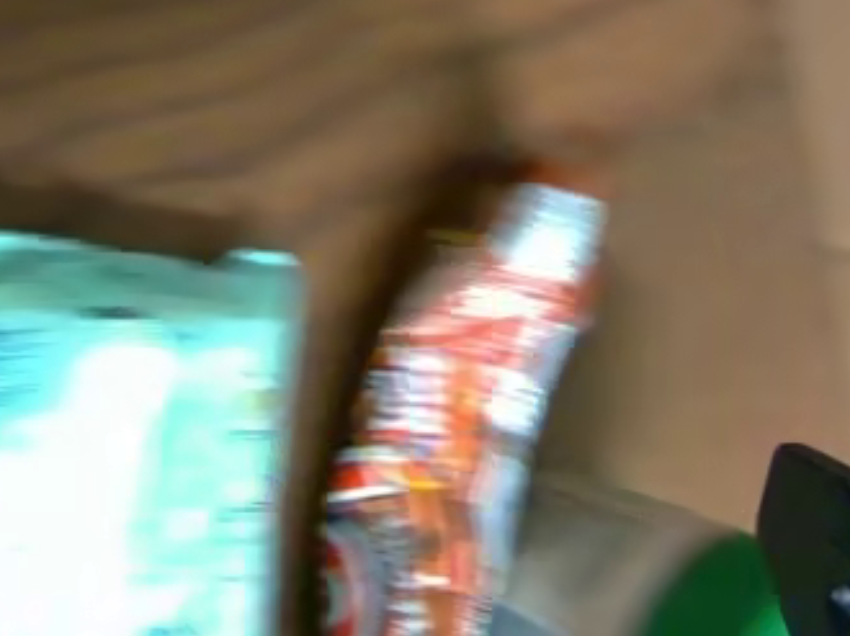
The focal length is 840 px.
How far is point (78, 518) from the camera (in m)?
0.147
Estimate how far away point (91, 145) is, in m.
0.171
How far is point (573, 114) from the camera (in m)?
0.244
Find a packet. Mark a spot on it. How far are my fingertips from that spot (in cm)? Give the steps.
Where the fingertips would meet: pixel (317, 537), depth ~ 9.5 cm
Packet: pixel (426, 480), depth ~ 18.8 cm
Forward = object depth - fingertip depth = 18.8 - 9.5 = 9.3 cm
Right of the fingertips ~ 2.4 cm
Down from the fingertips ~ 2.1 cm
Distance = sqrt(forward**2 + right**2 + down**2) = sqrt(9.3**2 + 2.4**2 + 2.1**2) = 9.8 cm
